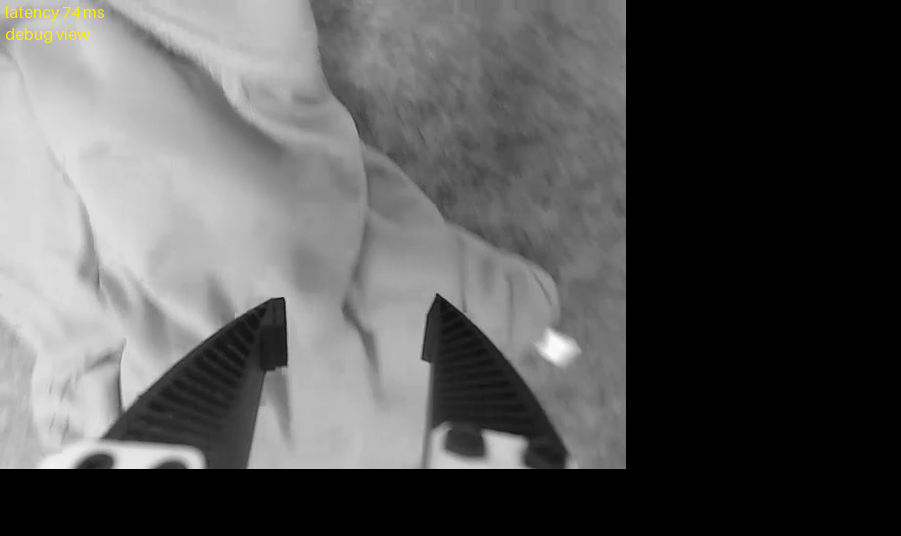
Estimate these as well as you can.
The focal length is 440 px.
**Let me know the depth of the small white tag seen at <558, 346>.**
168 millimeters

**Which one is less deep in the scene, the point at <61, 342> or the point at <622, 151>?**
the point at <622, 151>

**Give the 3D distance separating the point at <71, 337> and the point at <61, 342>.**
6 millimeters

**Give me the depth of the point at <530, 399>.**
86 millimeters

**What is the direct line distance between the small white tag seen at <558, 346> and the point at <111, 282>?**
178 millimeters

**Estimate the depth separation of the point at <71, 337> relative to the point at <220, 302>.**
37 millimeters

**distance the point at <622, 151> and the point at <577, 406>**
106 millimeters

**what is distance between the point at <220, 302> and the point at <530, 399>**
105 millimeters

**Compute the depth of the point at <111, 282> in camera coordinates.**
183 millimeters

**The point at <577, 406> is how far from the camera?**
186 millimeters

